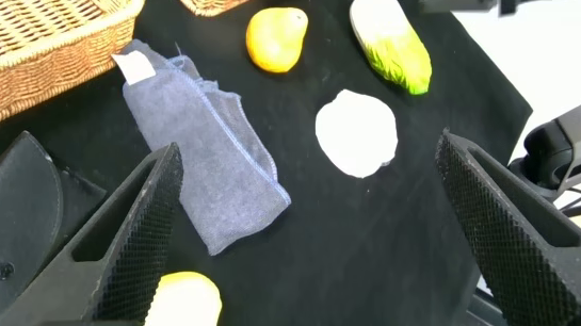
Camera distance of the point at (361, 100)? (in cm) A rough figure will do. 42cm.
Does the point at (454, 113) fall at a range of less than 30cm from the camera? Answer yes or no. No.
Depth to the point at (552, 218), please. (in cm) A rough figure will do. 8cm.
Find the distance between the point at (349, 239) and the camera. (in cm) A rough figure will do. 38cm.
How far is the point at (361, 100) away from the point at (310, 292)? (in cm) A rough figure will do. 23cm.
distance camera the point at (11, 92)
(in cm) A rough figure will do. 25cm.
